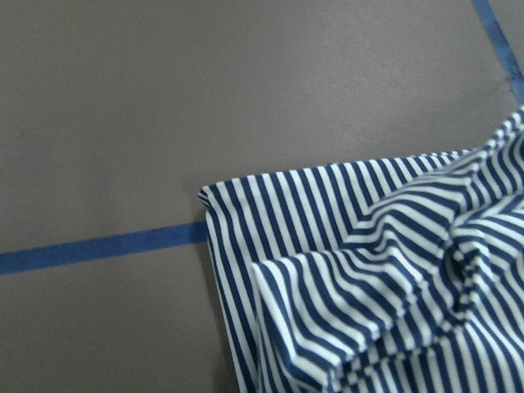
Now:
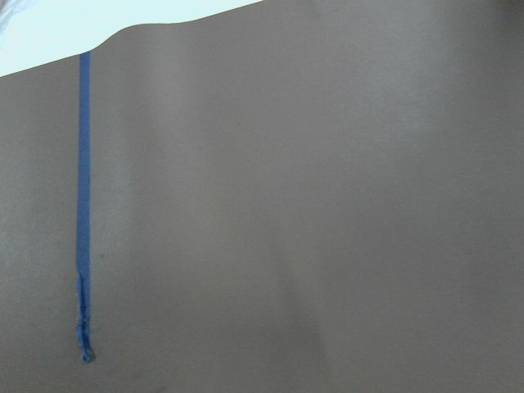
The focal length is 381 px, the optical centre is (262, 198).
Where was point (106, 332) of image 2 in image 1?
out of view
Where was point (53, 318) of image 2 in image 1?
out of view
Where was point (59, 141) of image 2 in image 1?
out of view
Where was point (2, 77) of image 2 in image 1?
out of view
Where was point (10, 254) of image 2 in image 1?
out of view
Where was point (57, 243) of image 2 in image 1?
out of view
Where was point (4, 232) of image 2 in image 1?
out of view
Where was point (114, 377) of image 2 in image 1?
out of view
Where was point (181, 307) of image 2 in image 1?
out of view
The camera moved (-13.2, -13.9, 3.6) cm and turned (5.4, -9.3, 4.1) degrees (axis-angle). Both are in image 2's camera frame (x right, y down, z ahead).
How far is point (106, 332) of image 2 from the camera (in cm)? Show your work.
In image 1: out of view, so can't triangulate
Depth ~ 22.7 cm
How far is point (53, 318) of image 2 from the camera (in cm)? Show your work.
In image 1: out of view, so can't triangulate
Depth ~ 23.5 cm
